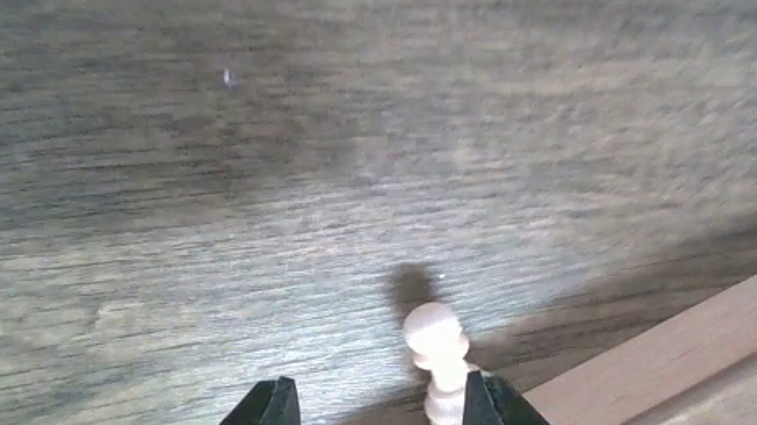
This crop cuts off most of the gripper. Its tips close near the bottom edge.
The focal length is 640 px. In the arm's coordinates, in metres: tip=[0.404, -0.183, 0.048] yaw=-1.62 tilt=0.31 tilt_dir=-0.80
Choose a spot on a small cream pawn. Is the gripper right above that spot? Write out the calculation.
Small cream pawn: at (432, 331)
Where the gripper would land: (341, 308)
Error right in the picture ≈ 0.017 m
Error up in the picture ≈ -0.002 m
Picture right, in the arm's axes = (cos(yaw), sin(yaw)) = (cos(-1.62), sin(-1.62)) = (-0.049, -0.999)
Picture up, in the arm's axes = (-sin(yaw), cos(yaw)) = (0.999, -0.049)
Move = error right * picture right + error up * picture up = 0.017 * (-0.049, -0.999) + (-0.002) * (0.999, -0.049) = (-0.003, -0.017) m
Target = tip + move = (0.404, -0.183) + (-0.003, -0.017) = (0.401, -0.200) m
Distance to move = sqrt((-0.003)^2 + (-0.017)^2) = 0.017 m
Lined up (within 0.02 m)? 0.017 < 0.02, so yes
